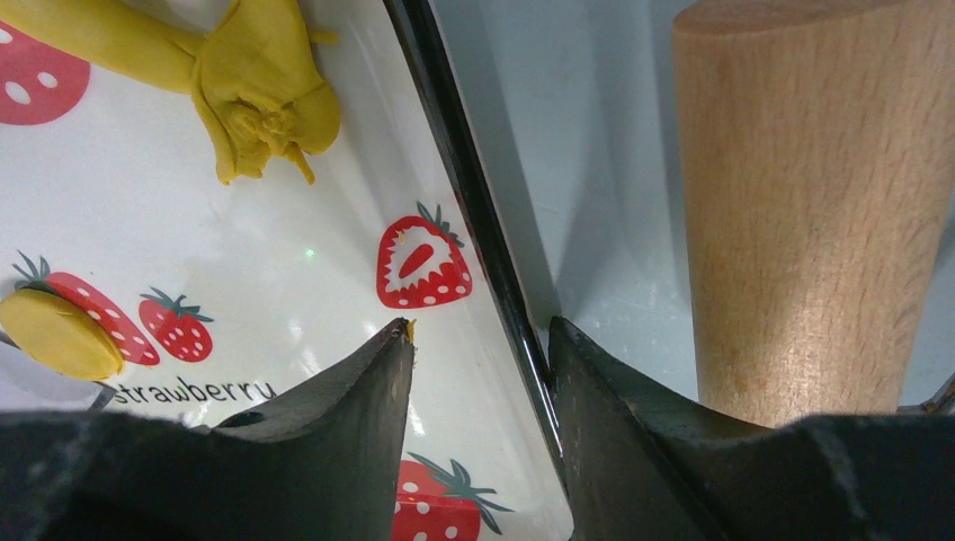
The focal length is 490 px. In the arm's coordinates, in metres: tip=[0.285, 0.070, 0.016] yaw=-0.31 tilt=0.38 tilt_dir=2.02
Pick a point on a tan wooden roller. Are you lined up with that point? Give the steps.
Tan wooden roller: pixel (781, 365)
Going straight down, the gripper lands at: (479, 328)
Gap right in the image ~ 0.070 m
Gap up in the image ~ 0.031 m (as if seen from straight overhead; perspective puts the point's pixel below the landing spot)
Image right, in the arm's axes = (cos(yaw), sin(yaw)) = (cos(-0.31), sin(-0.31)) = (0.952, -0.305)
Image up, in the arm's axes = (-sin(yaw), cos(yaw)) = (0.305, 0.952)
Move = gap right * image right + gap up * image up = 0.070 * (0.952, -0.305) + 0.031 * (0.305, 0.952) = (0.076, 0.008) m
Goal = tip + move = (0.285, 0.070) + (0.076, 0.008) = (0.361, 0.078) m
Length of the move = sqrt(0.076**2 + 0.008**2) = 0.076 m
Lined up (within 0.02 m)? 0.076 >= 0.02, so no
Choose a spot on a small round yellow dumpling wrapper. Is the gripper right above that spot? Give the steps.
Small round yellow dumpling wrapper: pixel (57, 335)
Going straight down, the gripper lands at: (479, 328)
Gap right in the image ~ -0.182 m
Gap up in the image ~ -0.038 m
Image right, in the arm's axes = (cos(yaw), sin(yaw)) = (cos(-0.31), sin(-0.31)) = (0.952, -0.305)
Image up, in the arm's axes = (-sin(yaw), cos(yaw)) = (0.305, 0.952)
Move = gap right * image right + gap up * image up = -0.182 * (0.952, -0.305) + (-0.038) * (0.305, 0.952) = (-0.185, 0.019) m
Goal = tip + move = (0.285, 0.070) + (-0.185, 0.019) = (0.100, 0.089) m
Length of the move = sqrt((-0.185)**2 + 0.019**2) = 0.186 m
Lined up (within 0.02 m)? 0.186 >= 0.02, so no
